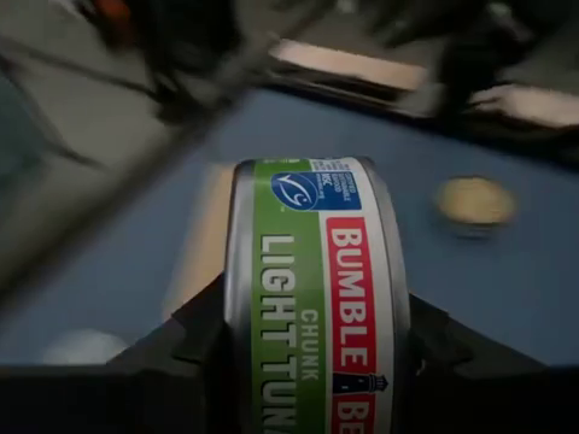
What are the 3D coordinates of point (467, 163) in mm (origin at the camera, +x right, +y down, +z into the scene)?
(277, -84, 629)

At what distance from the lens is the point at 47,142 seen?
6.329ft

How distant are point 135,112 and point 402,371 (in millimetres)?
2570

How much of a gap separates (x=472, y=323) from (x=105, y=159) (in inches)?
81.33

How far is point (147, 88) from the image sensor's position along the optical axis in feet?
8.344

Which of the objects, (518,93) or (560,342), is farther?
(518,93)

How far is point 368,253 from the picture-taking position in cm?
7.9

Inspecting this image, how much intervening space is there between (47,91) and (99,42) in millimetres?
717

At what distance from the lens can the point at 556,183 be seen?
1.935ft

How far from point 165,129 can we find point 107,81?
0.808 meters

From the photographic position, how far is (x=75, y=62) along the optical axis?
2.847 metres

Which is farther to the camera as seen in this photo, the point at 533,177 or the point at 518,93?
the point at 518,93

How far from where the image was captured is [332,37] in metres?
2.869

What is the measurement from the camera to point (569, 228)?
53.4cm

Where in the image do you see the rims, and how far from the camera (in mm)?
[234,306], 75 mm

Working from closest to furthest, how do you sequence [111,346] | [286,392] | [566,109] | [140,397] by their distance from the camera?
[140,397] < [286,392] < [111,346] < [566,109]

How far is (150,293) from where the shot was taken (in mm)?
496

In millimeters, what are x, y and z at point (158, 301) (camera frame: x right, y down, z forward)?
(-168, 109, 487)
